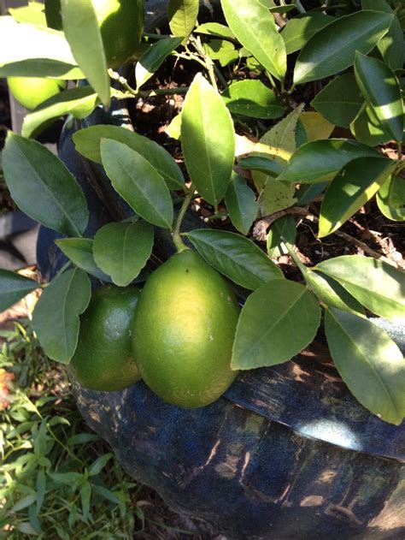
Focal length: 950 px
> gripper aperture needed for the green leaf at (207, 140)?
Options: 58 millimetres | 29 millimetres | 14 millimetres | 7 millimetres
29 millimetres
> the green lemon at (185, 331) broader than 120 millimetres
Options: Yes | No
No
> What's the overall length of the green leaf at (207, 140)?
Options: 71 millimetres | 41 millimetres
71 millimetres
